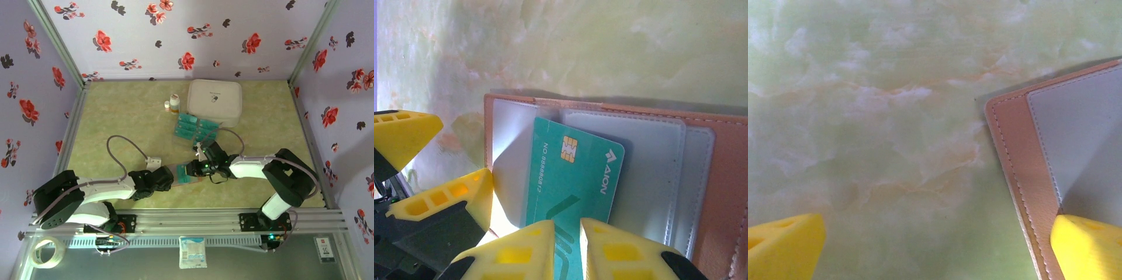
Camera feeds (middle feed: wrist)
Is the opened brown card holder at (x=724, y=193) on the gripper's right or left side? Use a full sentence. The lateral correction needed for the opened brown card holder at (x=724, y=193) is to the right.
